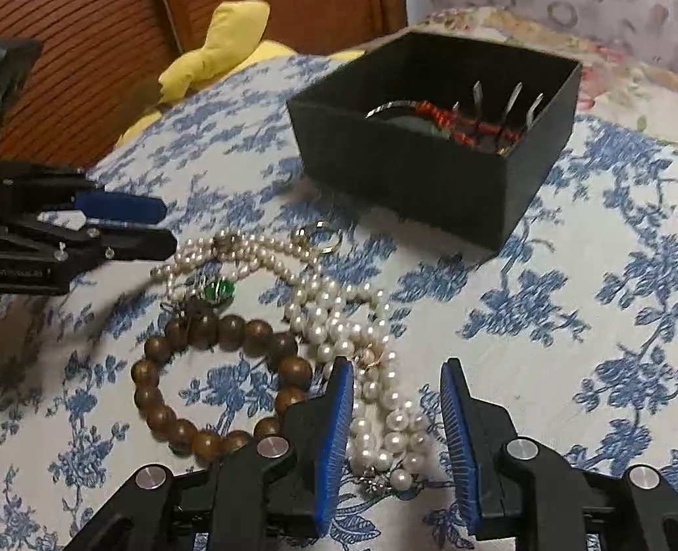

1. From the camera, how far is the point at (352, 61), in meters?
0.227 m
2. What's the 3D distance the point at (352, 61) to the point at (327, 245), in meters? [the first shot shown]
0.119 m
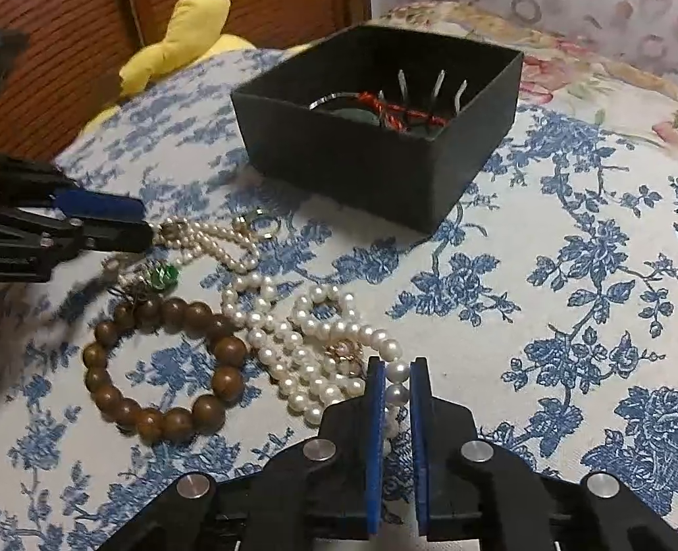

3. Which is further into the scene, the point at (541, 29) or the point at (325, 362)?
the point at (541, 29)
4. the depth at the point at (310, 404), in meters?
0.148 m
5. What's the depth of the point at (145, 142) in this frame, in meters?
0.310 m
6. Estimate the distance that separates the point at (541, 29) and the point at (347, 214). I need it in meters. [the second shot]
2.017 m
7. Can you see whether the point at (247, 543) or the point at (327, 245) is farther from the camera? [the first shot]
the point at (327, 245)
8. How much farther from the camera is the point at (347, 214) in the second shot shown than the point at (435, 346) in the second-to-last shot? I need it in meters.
0.053 m
